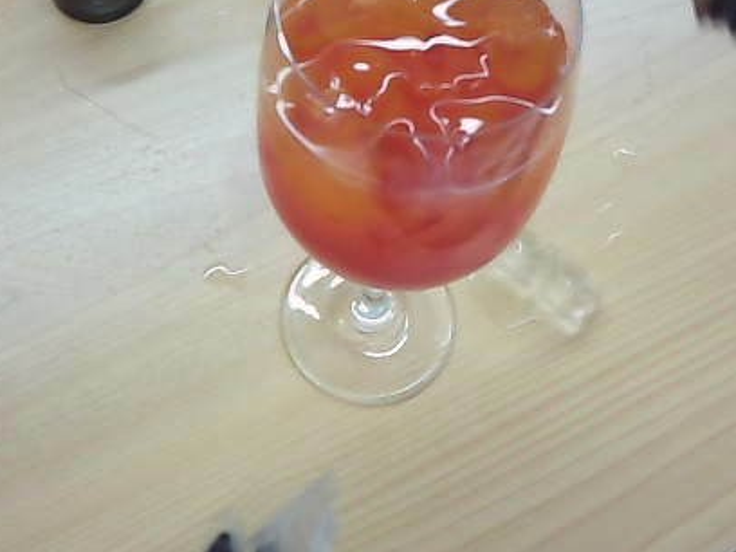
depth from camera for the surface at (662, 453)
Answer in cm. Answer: 33.6
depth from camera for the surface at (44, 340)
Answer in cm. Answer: 33.5
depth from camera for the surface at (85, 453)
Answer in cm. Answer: 32.0
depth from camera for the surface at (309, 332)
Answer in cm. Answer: 34.3
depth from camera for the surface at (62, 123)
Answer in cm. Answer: 37.3
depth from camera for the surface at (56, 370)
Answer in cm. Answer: 33.1
